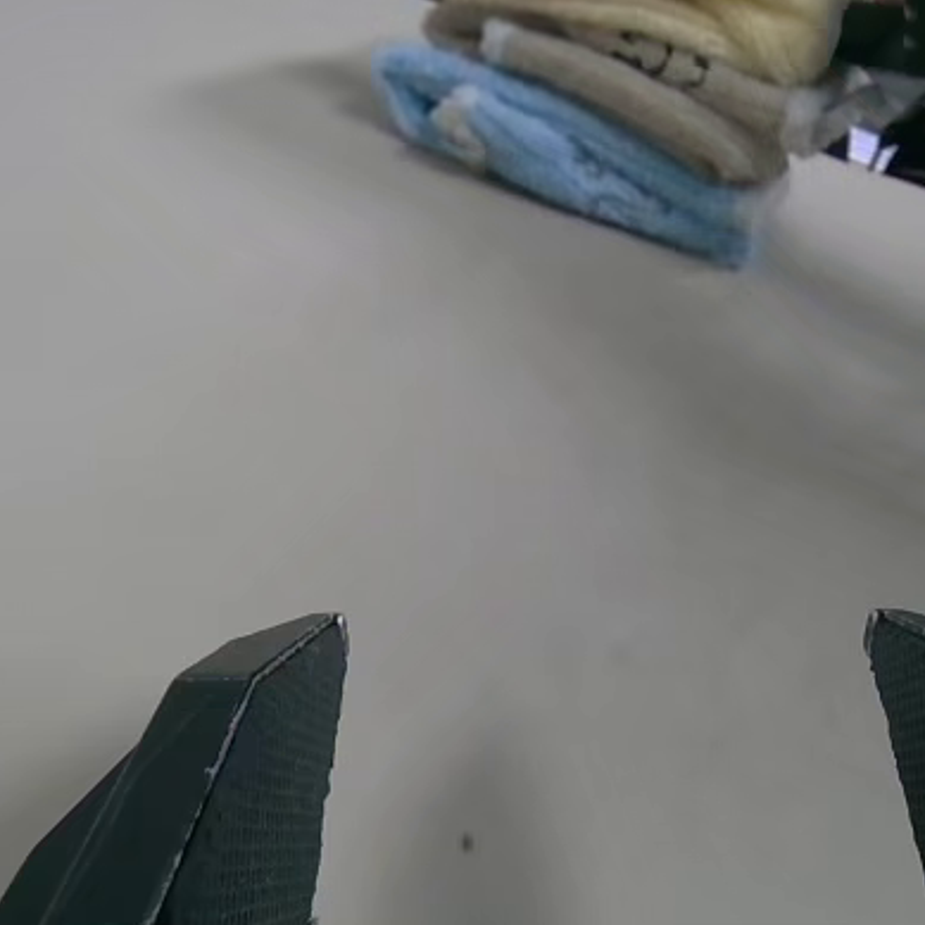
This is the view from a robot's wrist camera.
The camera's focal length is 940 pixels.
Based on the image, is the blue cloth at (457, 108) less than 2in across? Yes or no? Yes
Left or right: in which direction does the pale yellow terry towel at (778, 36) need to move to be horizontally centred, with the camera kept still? left
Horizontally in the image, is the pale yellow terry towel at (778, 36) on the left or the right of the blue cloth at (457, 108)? right
